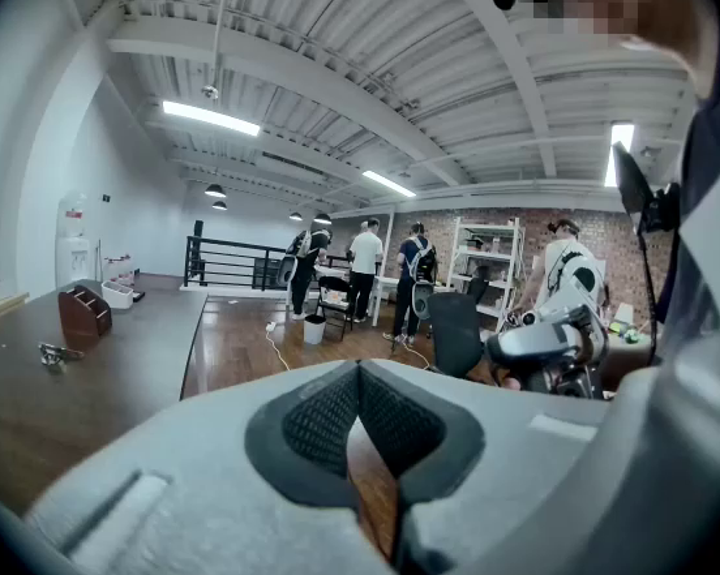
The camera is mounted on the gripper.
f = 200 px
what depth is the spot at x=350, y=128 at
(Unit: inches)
92.8 inches

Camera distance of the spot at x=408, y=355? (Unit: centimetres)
230.8 centimetres

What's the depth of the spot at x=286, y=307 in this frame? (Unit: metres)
3.309 metres

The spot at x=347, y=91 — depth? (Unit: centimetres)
148.3 centimetres

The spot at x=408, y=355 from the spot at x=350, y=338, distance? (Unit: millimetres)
765 millimetres

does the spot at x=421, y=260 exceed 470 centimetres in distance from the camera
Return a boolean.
False

